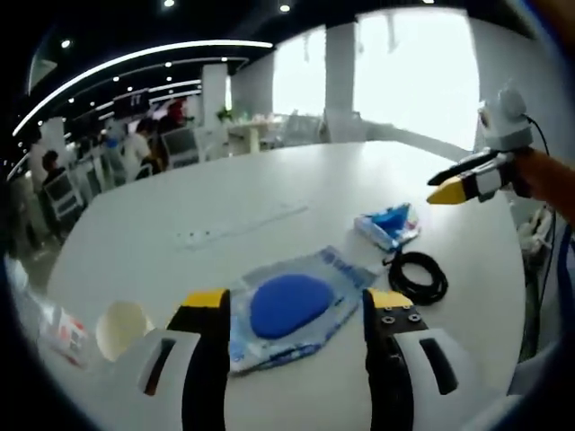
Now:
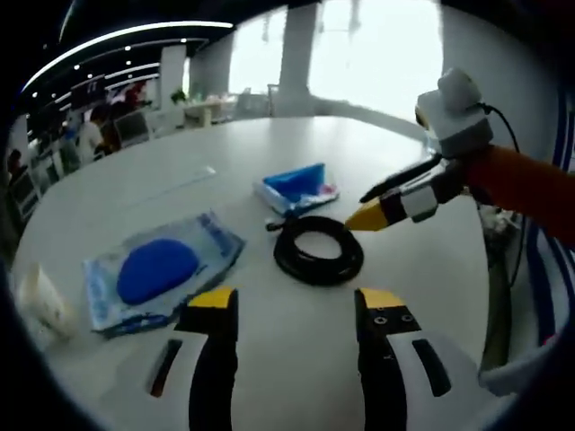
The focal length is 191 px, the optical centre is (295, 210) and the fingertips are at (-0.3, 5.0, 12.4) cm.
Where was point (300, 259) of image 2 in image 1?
[409, 288]
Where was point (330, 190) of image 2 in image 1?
[412, 226]
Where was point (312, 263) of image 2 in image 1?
[415, 290]
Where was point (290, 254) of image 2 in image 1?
[403, 284]
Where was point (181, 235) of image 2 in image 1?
[308, 270]
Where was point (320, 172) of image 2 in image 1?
[407, 211]
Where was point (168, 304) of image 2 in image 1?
[315, 334]
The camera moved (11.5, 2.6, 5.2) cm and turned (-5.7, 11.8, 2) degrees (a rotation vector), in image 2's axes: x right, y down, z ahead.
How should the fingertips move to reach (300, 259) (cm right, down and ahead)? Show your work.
In image 1: (409, 288)
Lens distortion: too large to triangulate
Depth ≈ 20.8 cm
Right of the camera ≈ 0.6 cm
Down from the camera ≈ 5.5 cm
From the fingertips = (right, down, depth) − fingertips = (0.6, 5.5, 20.8) − (-0.3, 5.0, 12.4) = (0.9, 0.5, 8.4) cm
If I closed now, would that point be between the fingertips? no
